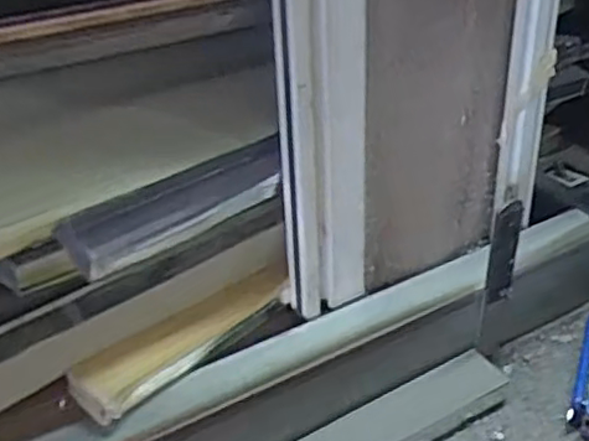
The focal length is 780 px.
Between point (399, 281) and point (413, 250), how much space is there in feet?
0.080

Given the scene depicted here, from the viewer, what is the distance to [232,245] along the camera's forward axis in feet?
1.580

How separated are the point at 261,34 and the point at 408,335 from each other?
21.5 centimetres

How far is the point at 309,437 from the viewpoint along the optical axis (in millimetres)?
491

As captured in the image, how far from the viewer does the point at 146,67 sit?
44.2 cm

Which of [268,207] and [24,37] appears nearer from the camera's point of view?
[24,37]

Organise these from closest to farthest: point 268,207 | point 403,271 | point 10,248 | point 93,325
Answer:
point 10,248, point 93,325, point 268,207, point 403,271

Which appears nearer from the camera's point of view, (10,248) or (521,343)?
(10,248)

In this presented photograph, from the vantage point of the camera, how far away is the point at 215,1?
0.424 meters

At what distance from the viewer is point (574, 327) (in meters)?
0.609

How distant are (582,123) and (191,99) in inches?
15.17

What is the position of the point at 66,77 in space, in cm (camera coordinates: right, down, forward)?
(-11.3, -7.1, 41.1)

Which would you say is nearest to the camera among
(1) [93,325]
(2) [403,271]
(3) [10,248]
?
(3) [10,248]

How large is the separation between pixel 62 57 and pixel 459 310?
0.297 meters

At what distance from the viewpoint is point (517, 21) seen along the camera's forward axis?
509mm

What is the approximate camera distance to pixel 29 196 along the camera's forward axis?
14.88 inches

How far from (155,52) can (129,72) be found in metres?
0.018

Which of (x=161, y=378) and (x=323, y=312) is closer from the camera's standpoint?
(x=161, y=378)

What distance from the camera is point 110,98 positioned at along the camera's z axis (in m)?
0.434

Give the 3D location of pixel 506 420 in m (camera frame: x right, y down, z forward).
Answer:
(0.147, 0.140, 0.523)

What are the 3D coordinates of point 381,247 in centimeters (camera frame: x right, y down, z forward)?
(5.9, 1.8, 52.6)

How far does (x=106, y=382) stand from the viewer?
43.8 centimetres

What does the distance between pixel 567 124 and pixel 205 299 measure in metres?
0.388
